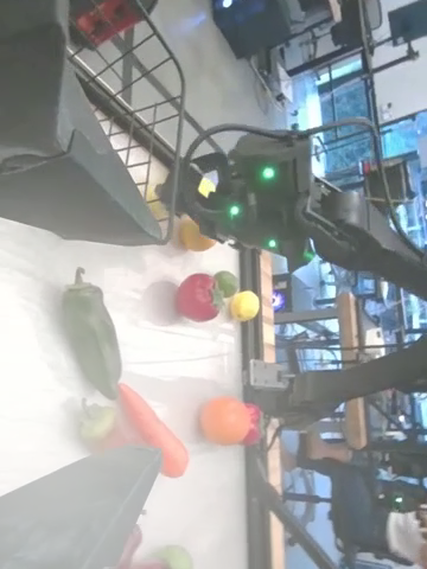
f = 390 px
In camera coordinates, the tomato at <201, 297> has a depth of 53.5 centimeters.
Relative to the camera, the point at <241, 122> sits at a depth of 315.3 centimeters.
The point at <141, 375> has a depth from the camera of 47.8 centimeters.
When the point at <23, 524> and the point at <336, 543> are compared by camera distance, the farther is the point at <336, 543>.
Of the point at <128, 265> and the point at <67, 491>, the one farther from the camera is the point at <128, 265>.
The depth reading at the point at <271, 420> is 75.9 centimeters.
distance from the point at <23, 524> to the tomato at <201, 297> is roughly 46.7 centimeters
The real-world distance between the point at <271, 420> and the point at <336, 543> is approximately 209.0 centimeters.
